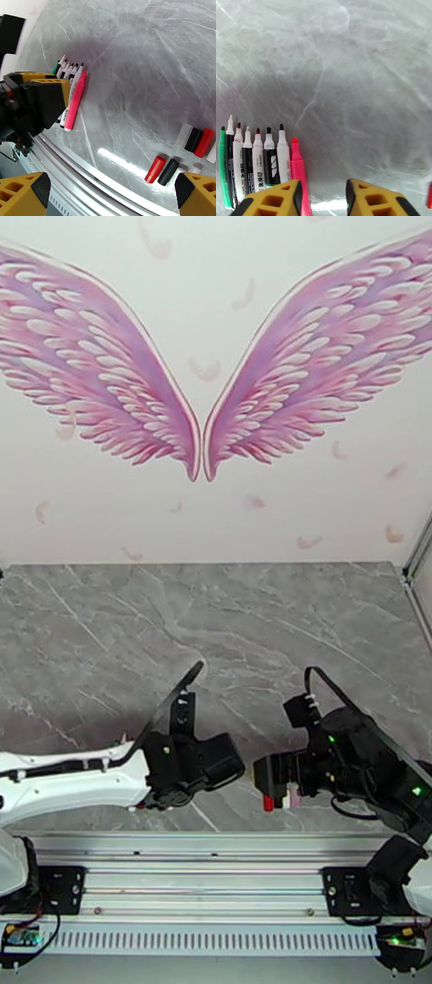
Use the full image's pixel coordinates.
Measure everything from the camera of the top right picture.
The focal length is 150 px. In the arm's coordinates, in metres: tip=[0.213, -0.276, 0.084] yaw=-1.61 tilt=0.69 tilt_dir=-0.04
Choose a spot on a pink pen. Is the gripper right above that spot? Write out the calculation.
Pink pen: at (298, 163)
Spot straight below the gripper: (326, 167)
Offset right in the image ≈ -0.031 m
Offset up in the image ≈ 0.006 m
Image right, in the arm's axes = (cos(yaw), sin(yaw)) = (cos(-1.61), sin(-1.61)) = (-0.039, -0.999)
Image up, in the arm's axes = (-sin(yaw), cos(yaw)) = (0.999, -0.039)
Move = offset right × image right + offset up × image up = -0.031 × (-0.039, -0.999) + 0.006 × (0.999, -0.039) = (0.007, 0.031) m
New position = tip + move = (0.213, -0.276) + (0.007, 0.031) = (0.220, -0.245) m
Distance to move = √(0.007² + 0.031²) = 0.032 m
Lined up (within 0.02 m)? 0.032 ≥ 0.02, so no
